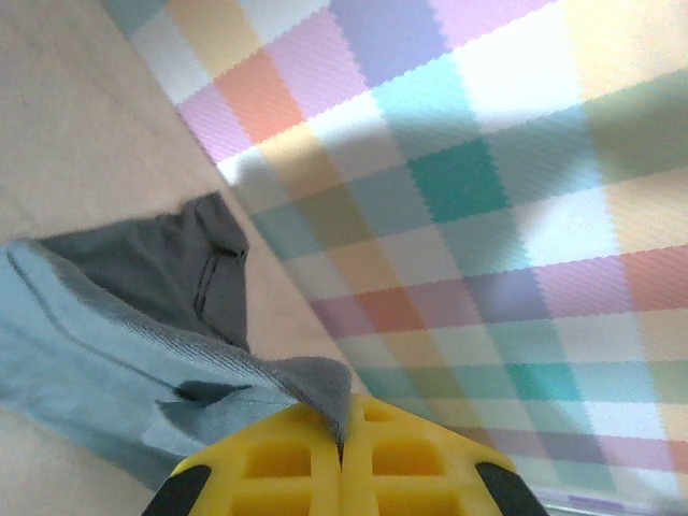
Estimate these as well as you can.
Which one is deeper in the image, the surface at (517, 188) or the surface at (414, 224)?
The surface at (414, 224).
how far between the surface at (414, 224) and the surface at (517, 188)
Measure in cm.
12.7 centimeters.
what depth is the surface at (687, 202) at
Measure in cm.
38.6 centimeters.
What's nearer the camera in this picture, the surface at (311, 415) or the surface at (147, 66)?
The surface at (311, 415).
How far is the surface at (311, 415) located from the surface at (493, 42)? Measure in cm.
38.4 centimeters.
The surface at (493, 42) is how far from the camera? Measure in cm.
36.3 centimeters.
